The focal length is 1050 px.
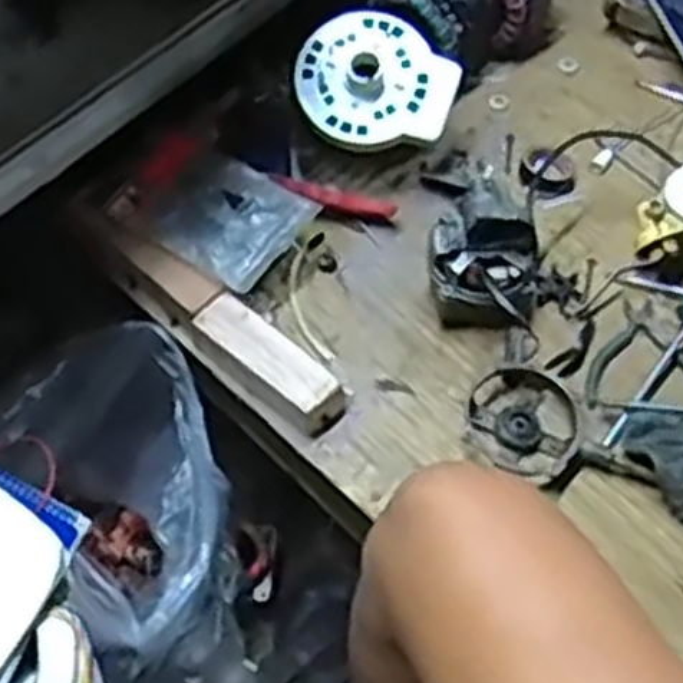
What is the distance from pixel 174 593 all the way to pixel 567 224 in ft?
1.469

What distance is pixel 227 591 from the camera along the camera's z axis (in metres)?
0.958

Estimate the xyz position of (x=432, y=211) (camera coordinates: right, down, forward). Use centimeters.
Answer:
(7.8, -11.2, 90.4)

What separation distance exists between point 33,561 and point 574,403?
40.0 cm

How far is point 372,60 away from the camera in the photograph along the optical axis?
858 mm

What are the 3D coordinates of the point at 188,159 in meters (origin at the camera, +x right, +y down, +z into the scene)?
(-0.128, -0.153, 0.875)

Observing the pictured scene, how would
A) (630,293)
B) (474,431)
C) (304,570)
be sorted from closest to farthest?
(474,431)
(630,293)
(304,570)

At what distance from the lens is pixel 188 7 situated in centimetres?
90.9

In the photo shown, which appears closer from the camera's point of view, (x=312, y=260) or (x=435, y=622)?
(x=435, y=622)

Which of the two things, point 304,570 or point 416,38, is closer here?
point 416,38

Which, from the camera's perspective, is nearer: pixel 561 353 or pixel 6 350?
pixel 561 353

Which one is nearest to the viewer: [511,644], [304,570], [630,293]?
[511,644]

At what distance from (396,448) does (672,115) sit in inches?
17.32

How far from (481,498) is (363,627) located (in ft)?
0.436

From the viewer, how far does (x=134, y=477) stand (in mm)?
979

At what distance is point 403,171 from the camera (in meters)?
0.935

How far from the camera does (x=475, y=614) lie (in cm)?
52.5

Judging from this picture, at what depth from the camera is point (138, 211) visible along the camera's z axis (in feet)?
2.801

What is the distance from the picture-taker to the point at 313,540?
1.088 m

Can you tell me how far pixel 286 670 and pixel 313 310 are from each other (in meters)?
0.348

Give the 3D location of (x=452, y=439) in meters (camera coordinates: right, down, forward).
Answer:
(0.082, 0.072, 0.786)

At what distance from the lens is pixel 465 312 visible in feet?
2.728

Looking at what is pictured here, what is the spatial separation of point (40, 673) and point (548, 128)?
2.058 feet
